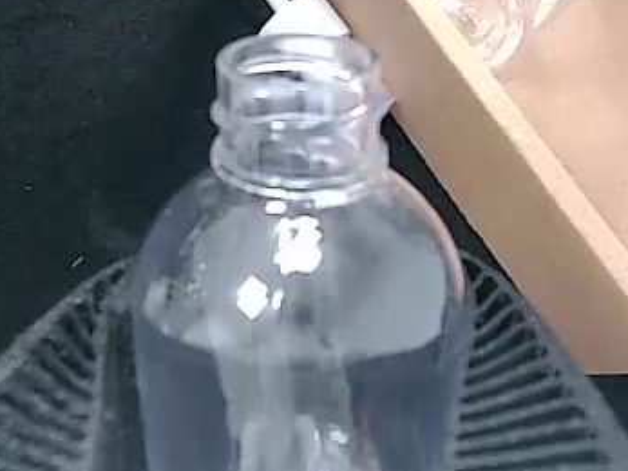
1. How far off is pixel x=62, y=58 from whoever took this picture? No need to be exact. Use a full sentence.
In this image, the depth of pixel x=62, y=58 is roughly 0.24 m.
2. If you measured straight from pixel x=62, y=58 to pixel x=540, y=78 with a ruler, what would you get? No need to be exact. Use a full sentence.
Between pixel x=62, y=58 and pixel x=540, y=78, the distance is 0.14 m.
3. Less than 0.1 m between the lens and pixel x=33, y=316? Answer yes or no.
no
